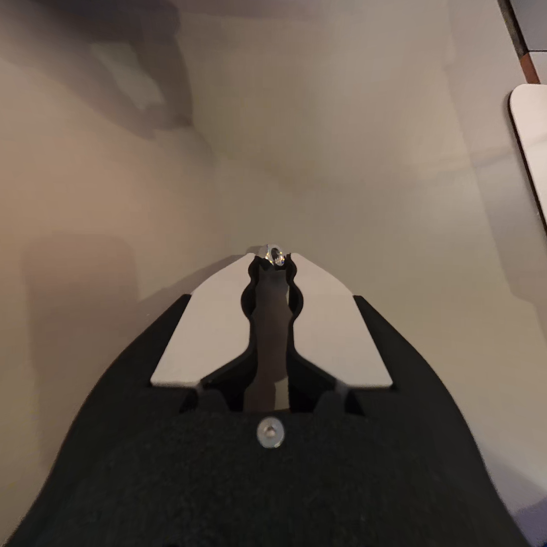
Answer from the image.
Operator: Looking at this photo, what's the depth of point column 155, row 194?
Robot: roughly 138 mm
Operator: How far are point column 484, row 239 and point column 501, row 353 from each other?
Robot: roughly 93 mm
Operator: Now determine: point column 501, row 353 or point column 496, row 76, which is farther from the camera?
Robot: point column 496, row 76
Operator: Distance to point column 451, row 119 exceeds distance to point column 349, row 216 by how much?
Robot: roughly 37 mm
Operator: Please report the distance between the lens and point column 342, row 74.
Robot: roughly 183 mm
Operator: Let me know the depth of point column 484, row 239.
Robot: roughly 195 mm
